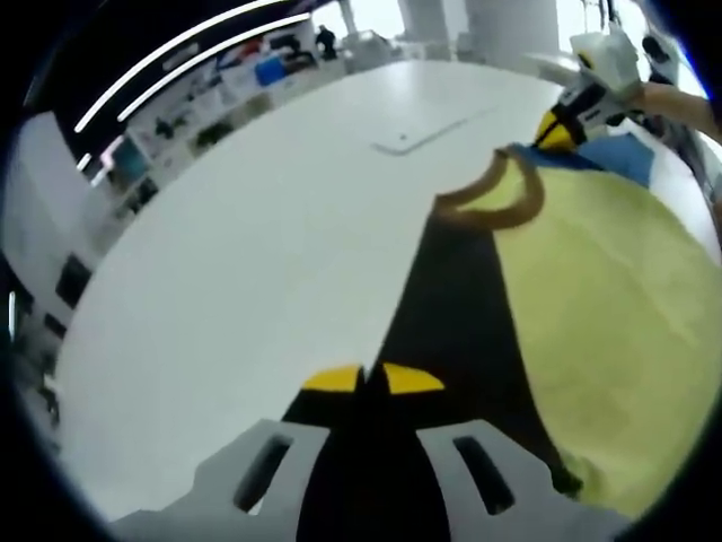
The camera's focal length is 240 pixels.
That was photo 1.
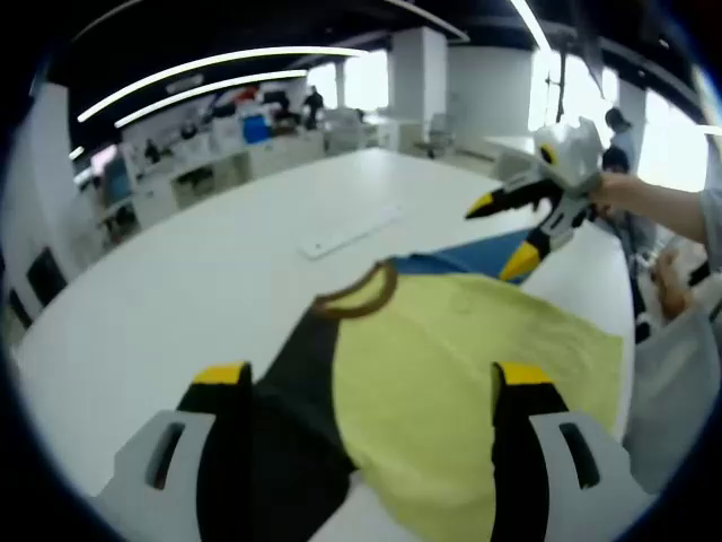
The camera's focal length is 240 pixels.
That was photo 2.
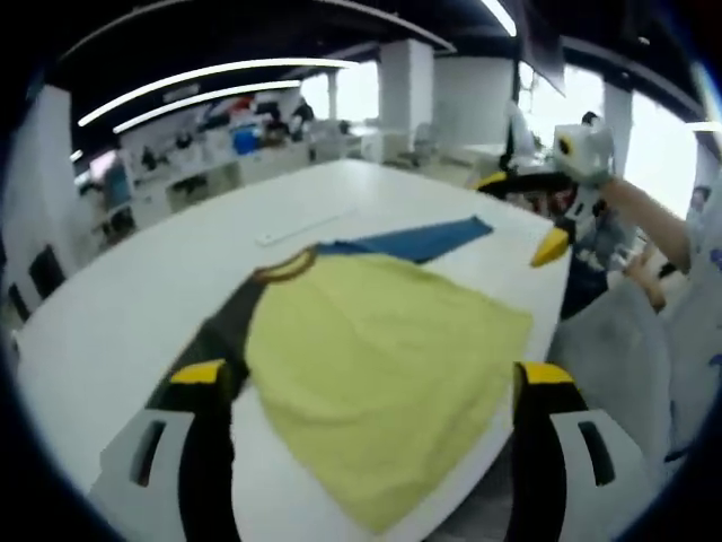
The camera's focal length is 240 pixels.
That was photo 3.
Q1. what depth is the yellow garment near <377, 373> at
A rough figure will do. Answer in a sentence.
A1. The yellow garment near <377, 373> sits about 270 mm away.

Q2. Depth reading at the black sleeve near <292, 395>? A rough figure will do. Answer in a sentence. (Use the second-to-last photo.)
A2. I'd say 217 mm.

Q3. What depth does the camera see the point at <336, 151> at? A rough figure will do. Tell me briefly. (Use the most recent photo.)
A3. Approximately 2273 mm.

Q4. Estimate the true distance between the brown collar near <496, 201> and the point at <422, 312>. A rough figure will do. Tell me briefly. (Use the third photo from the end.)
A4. Close to 116 mm.

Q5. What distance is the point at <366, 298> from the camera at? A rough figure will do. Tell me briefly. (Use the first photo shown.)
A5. Estimated at 155 mm.

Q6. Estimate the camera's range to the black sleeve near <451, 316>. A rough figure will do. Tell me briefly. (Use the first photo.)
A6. 133 mm.

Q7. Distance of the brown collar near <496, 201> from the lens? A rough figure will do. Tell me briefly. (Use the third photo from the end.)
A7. About 176 mm.

